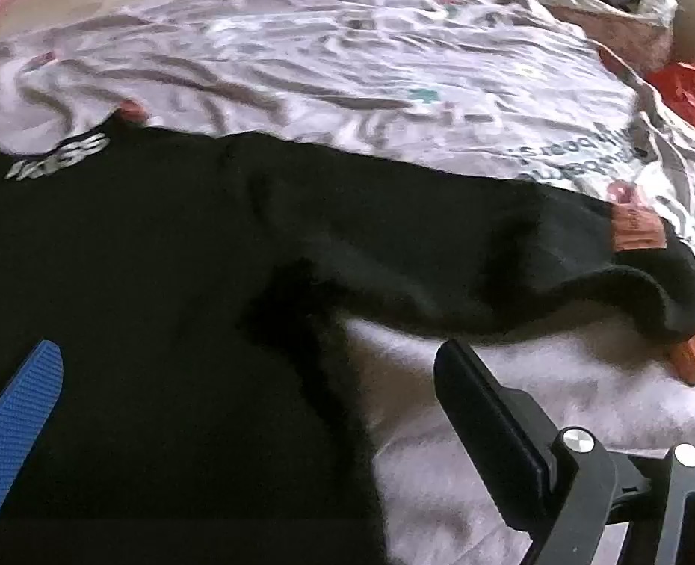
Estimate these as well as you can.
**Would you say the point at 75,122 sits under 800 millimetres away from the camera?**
yes

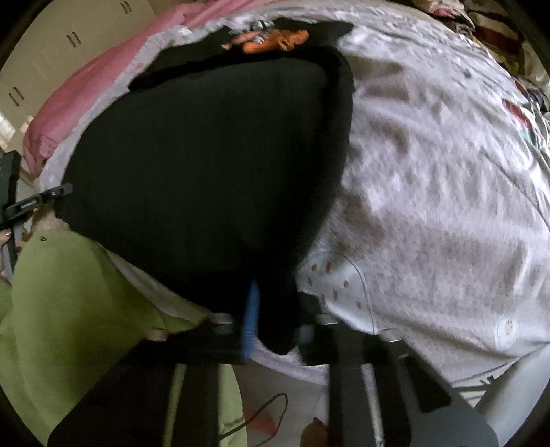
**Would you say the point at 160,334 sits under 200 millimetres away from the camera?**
yes

